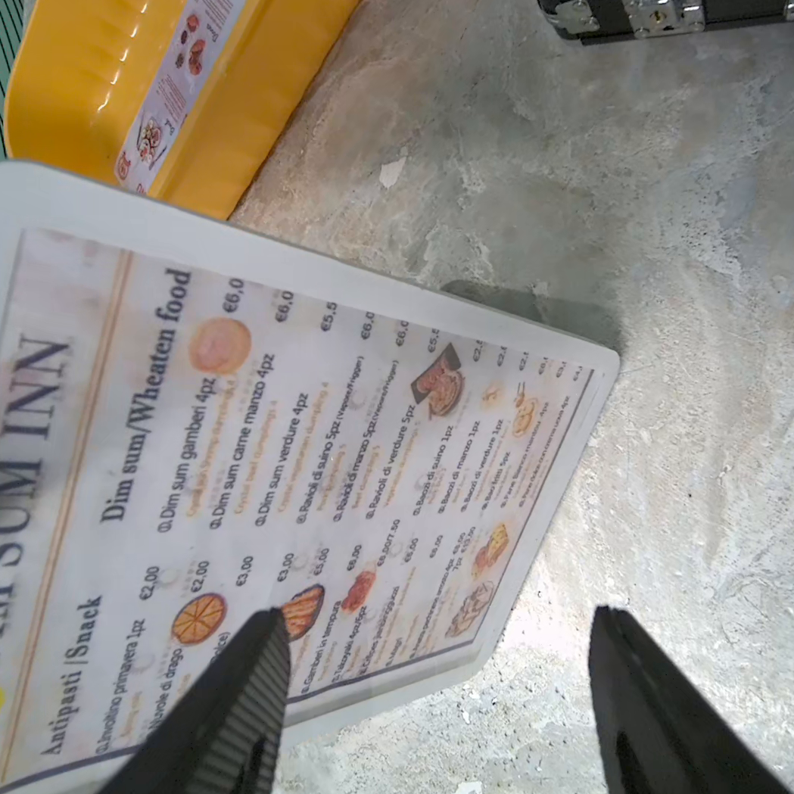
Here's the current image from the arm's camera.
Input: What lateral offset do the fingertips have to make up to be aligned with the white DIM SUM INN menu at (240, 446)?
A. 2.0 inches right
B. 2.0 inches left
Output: B
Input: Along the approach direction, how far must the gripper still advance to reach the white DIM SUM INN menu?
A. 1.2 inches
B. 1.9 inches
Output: B
